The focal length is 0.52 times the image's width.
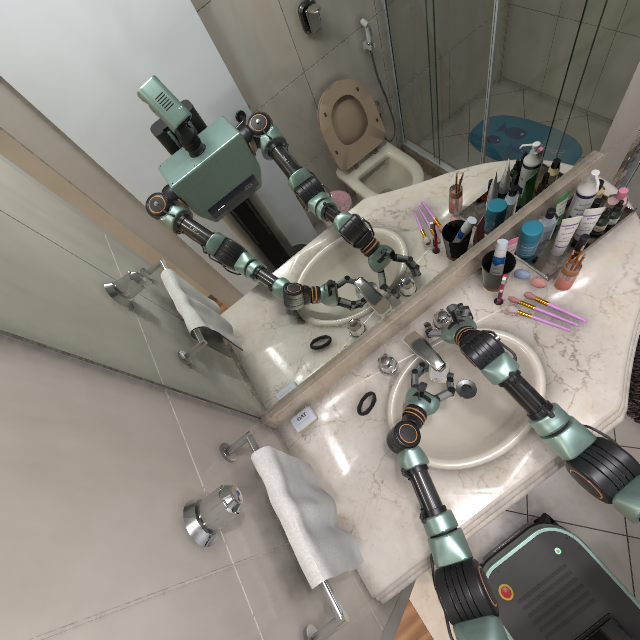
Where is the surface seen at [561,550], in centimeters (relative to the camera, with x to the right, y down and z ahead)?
(86.2, 82.2, 124.3)

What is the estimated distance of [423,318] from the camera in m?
1.09

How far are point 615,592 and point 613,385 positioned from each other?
84.1cm

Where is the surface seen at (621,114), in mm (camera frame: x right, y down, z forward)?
(816, -556, 944)

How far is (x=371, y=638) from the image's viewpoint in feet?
2.34

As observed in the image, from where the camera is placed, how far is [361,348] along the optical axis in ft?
3.36

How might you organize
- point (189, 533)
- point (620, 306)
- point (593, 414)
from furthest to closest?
1. point (620, 306)
2. point (593, 414)
3. point (189, 533)

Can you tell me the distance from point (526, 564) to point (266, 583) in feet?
3.90

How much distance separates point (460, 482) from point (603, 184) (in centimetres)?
99.8

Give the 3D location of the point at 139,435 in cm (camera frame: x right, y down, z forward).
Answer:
(-27.5, 17.6, 53.1)

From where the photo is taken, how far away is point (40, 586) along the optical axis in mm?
296

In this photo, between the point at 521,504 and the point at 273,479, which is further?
the point at 521,504

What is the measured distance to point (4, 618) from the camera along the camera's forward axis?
0.863ft

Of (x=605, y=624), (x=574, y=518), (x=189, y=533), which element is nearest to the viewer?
(x=189, y=533)

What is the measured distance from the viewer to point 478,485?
2.853ft

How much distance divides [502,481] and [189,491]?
0.74 metres

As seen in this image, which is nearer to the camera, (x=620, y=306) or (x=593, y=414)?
(x=593, y=414)

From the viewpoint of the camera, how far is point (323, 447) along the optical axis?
1.03m

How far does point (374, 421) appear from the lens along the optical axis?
101.4 centimetres

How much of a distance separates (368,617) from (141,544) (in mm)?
618

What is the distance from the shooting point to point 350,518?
933 millimetres

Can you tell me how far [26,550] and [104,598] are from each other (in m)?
0.09

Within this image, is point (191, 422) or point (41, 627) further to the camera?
point (191, 422)
